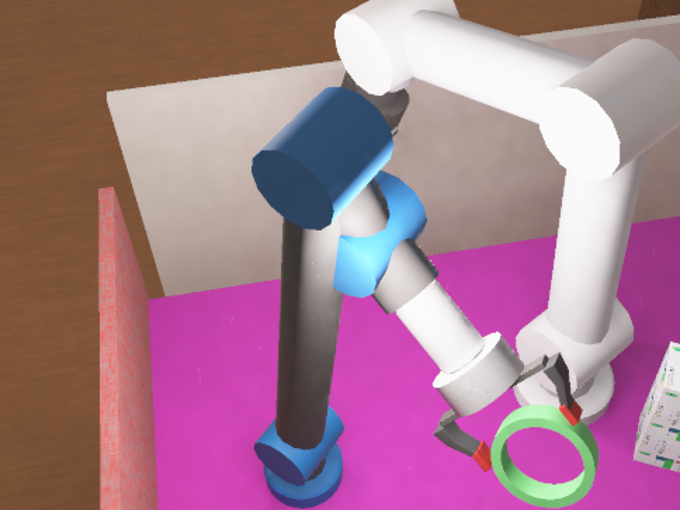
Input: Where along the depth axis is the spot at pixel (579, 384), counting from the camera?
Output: Depth: 1.180 metres.
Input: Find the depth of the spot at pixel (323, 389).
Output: Somewhere near 1.028 metres.
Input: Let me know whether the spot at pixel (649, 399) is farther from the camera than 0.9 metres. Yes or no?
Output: Yes.
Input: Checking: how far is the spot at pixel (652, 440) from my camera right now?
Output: 1.197 metres or so.
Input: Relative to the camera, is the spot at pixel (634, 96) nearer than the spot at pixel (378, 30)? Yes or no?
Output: Yes.
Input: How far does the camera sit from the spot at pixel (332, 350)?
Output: Looks like 0.966 metres.
